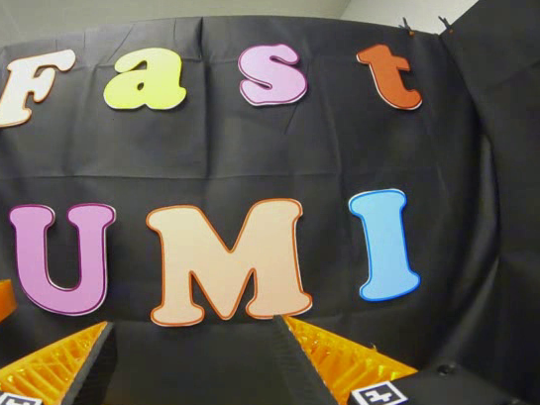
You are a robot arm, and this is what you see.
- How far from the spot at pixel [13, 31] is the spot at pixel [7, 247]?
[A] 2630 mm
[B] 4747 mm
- A
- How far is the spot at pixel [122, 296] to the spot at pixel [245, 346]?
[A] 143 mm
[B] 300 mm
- B
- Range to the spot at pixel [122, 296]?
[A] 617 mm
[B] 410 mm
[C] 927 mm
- A
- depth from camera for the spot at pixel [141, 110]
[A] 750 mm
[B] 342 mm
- A
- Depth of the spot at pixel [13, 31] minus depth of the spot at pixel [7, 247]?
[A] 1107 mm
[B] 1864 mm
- A
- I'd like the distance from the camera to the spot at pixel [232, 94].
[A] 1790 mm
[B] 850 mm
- B
